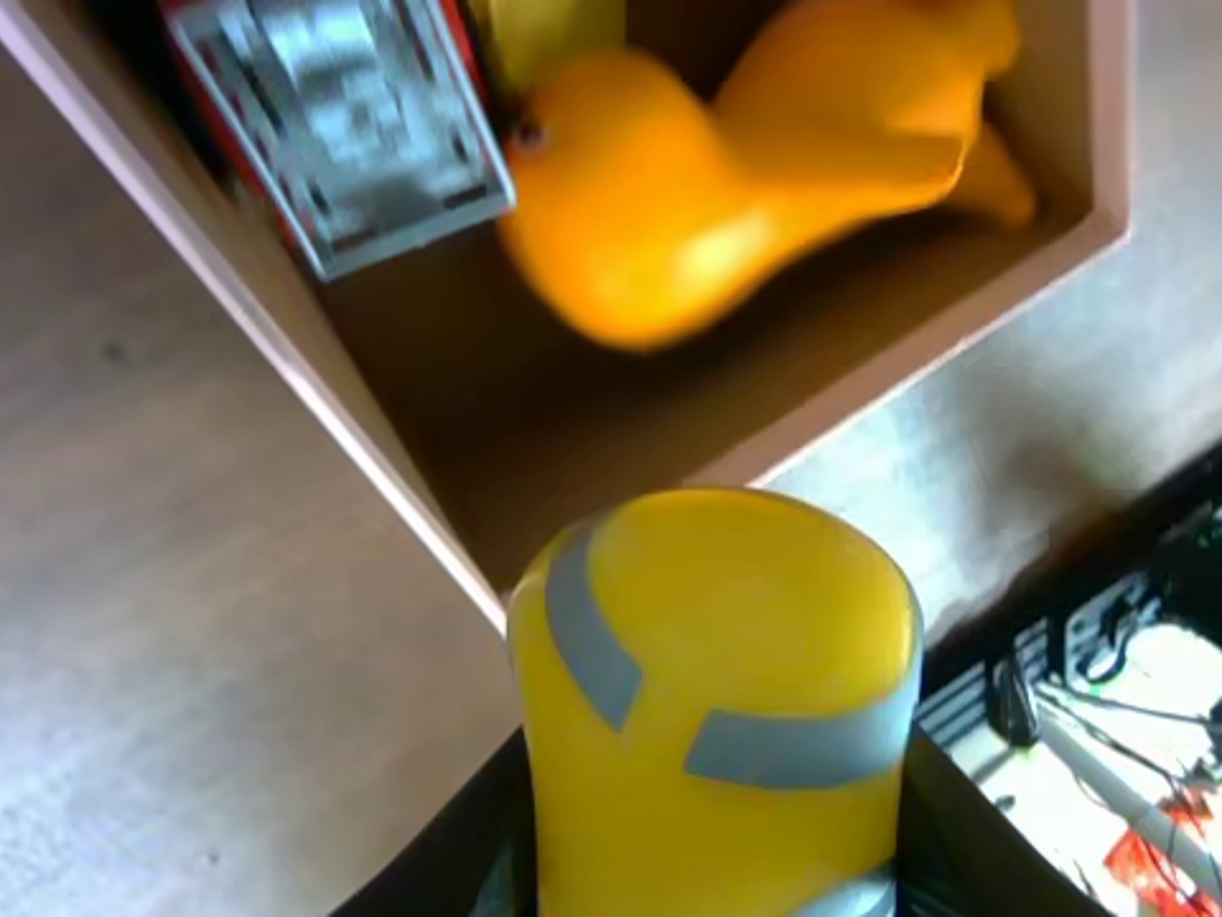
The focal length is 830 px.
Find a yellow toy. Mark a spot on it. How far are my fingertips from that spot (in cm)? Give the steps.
Where the fingertips would meet: pixel (718, 753), depth ≈ 9.5 cm
Yellow toy: pixel (681, 192), depth ≈ 18.4 cm
Ahead = object depth - fingertip depth = 18.4 - 9.5 = 8.9 cm
Right of the fingertips ≈ -0.9 cm
Down from the fingertips ≈ -9.3 cm
Total distance = √(ahead² + right² + down²) = √(8.9² + (-0.9)² + (-9.3)²) = 12.9 cm
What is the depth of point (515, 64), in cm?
19.2
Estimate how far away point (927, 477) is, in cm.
38.1
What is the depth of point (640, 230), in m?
0.183
